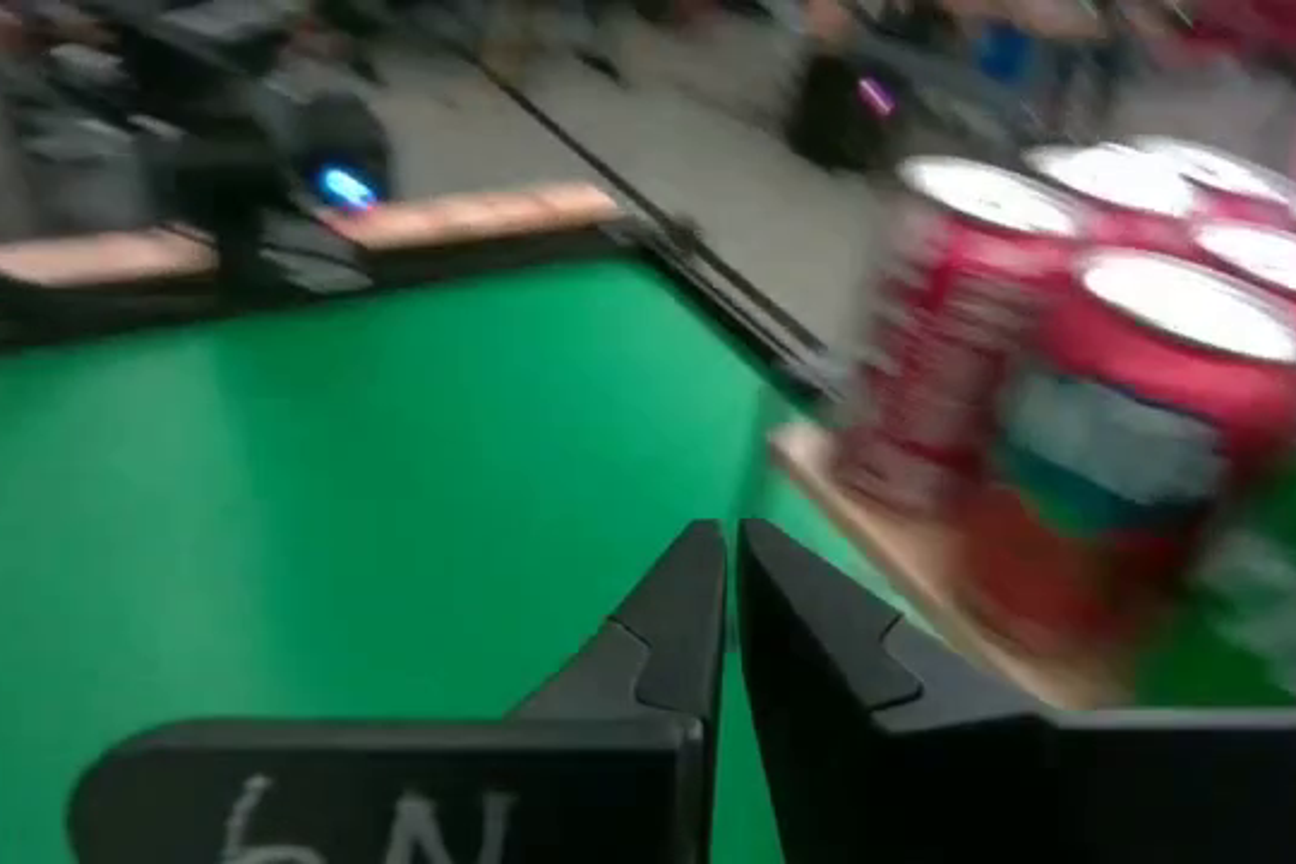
| measured depth of the raspberry lime can at 1158,404 | 20 cm |
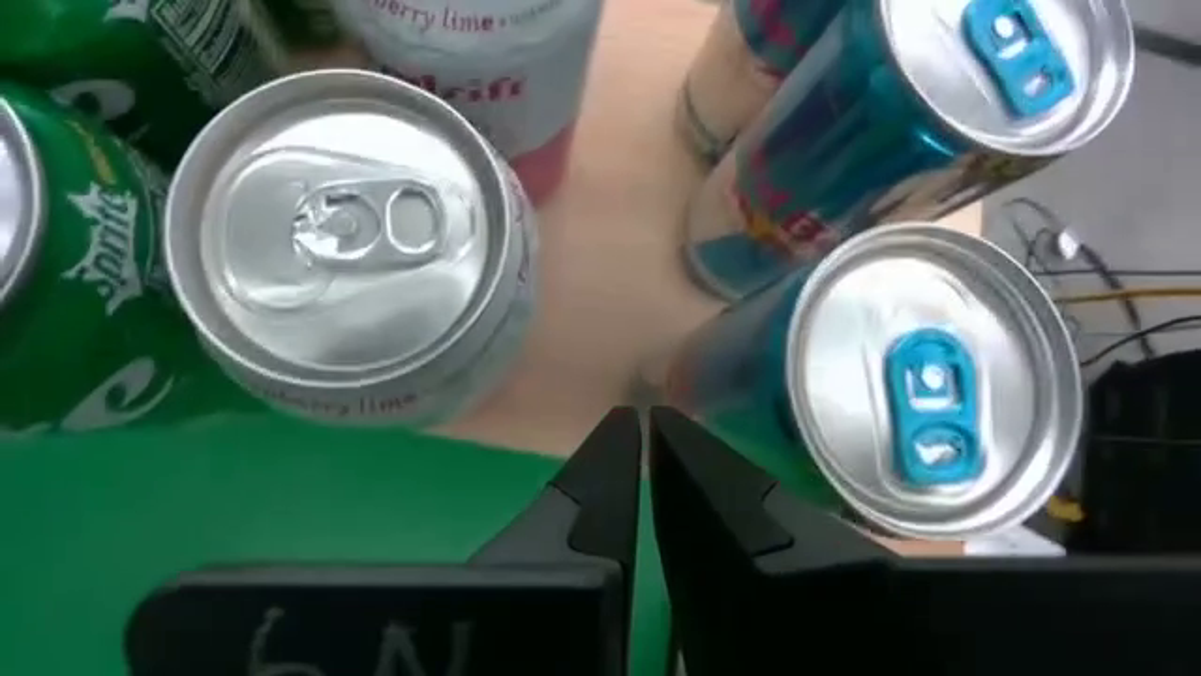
| measured depth of the white can at 351,243 | 10 cm |
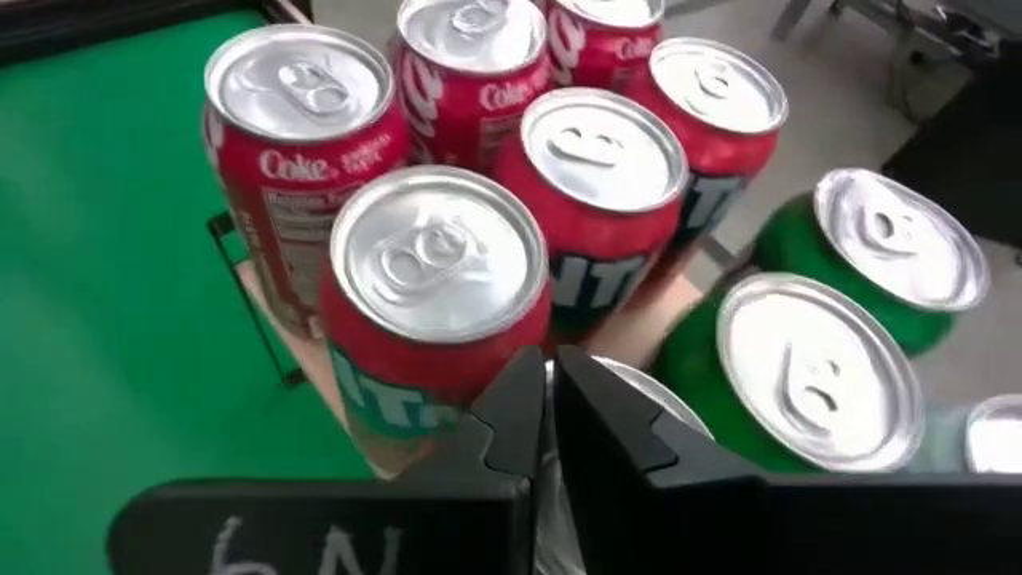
| measured depth of the silver lid at 438,246 | 13 cm |
